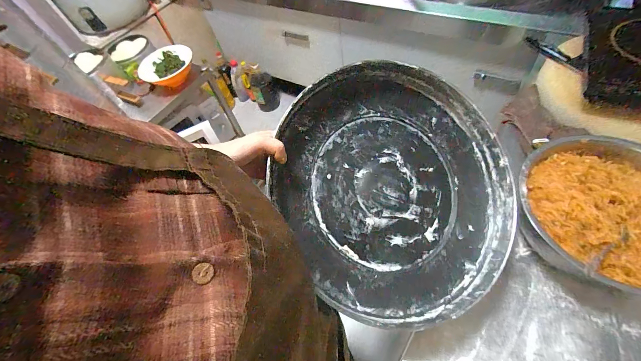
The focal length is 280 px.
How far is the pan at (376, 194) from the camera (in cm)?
44.5
